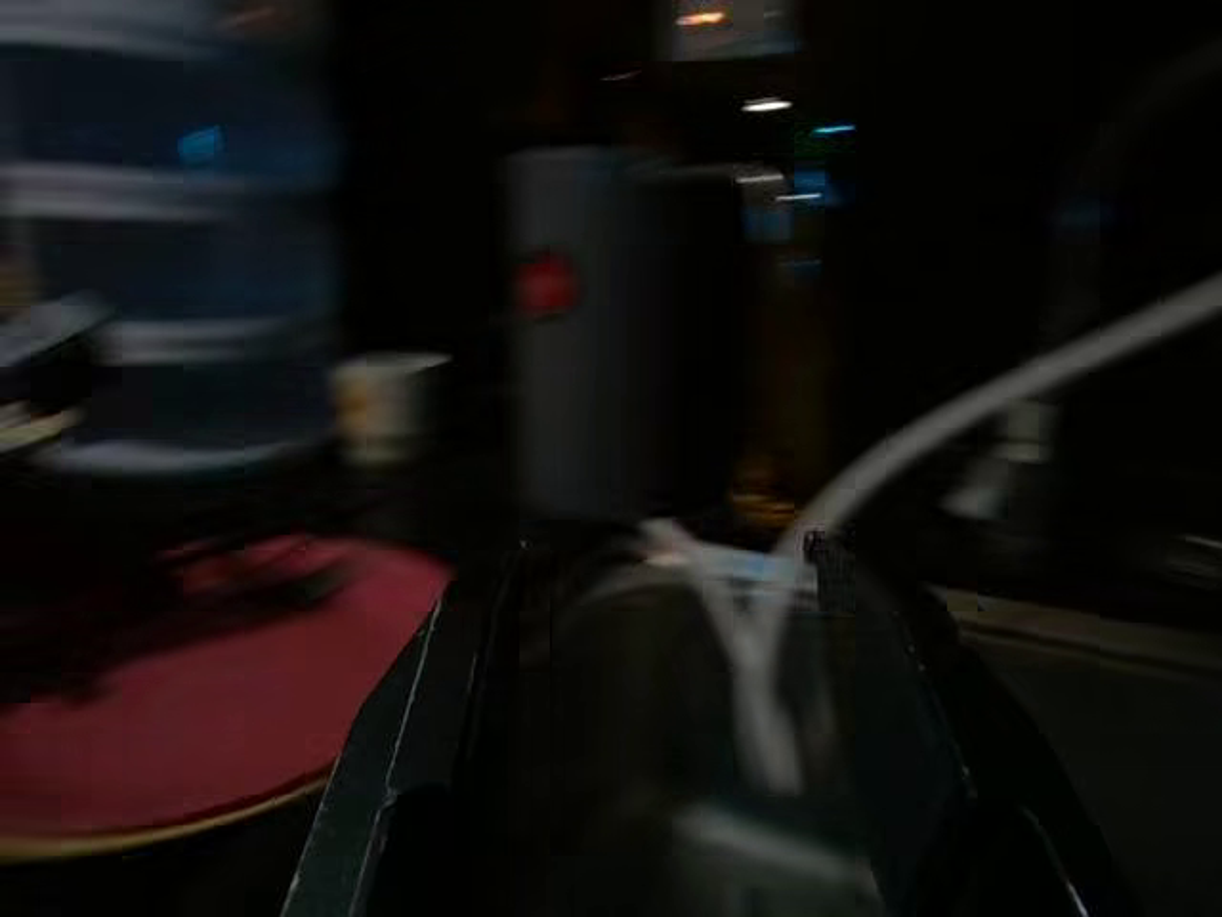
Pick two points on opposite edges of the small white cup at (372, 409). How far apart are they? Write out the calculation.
Real size ≈ 8.2 cm
Opposite edges: (337, 409), (436, 409)
Size in the image = 436 − 337 = 99 px
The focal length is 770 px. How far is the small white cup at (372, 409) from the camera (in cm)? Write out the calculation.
Distance from the camera = focal length × real size ÷ size in the image = 770 × 8.2 ÷ 99 = 63.8 cm
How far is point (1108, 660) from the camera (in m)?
0.443
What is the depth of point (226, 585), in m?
0.406
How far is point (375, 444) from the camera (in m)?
0.641
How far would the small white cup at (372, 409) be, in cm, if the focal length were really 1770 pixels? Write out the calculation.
Distance from the camera = focal length × real size ÷ size in the image = 1770 × 8.2 ÷ 99 = 146.6 cm
